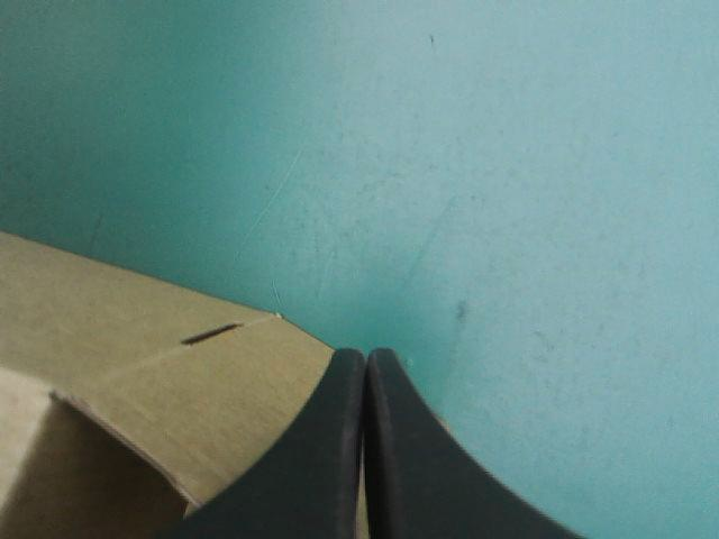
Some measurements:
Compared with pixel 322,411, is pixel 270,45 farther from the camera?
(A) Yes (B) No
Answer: (A) Yes
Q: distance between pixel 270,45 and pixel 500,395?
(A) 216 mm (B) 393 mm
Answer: (A) 216 mm
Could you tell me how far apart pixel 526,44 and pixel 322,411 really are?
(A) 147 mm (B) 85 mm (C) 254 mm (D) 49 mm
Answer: (C) 254 mm
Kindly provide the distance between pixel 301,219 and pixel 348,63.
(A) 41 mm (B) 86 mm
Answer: (B) 86 mm
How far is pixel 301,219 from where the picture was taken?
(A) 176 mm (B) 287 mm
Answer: (B) 287 mm
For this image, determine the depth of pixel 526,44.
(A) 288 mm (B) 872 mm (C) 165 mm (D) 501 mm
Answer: (A) 288 mm
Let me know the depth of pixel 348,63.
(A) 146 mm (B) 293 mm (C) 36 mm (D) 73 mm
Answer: (B) 293 mm
